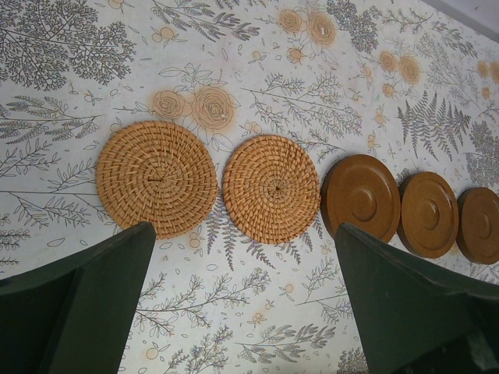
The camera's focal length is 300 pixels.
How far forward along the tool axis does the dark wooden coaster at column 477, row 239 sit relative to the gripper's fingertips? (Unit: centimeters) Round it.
13
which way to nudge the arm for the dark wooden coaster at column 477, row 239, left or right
right
